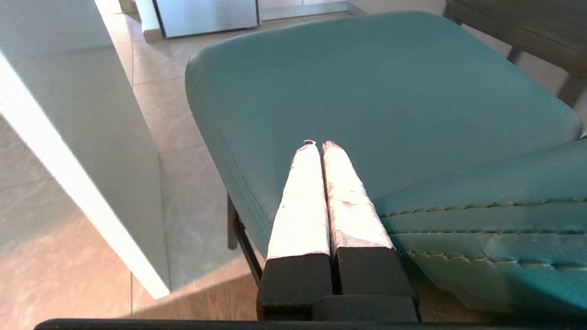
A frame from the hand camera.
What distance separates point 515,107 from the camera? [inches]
I'd estimate 13.7 in.

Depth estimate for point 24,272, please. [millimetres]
About 839 mm from the camera.

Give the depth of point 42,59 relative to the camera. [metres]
0.408 m.

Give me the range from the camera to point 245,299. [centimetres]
Maybe 80.2 cm.

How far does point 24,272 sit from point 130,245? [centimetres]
Looks like 50.1 cm.

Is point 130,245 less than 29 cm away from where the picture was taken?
no

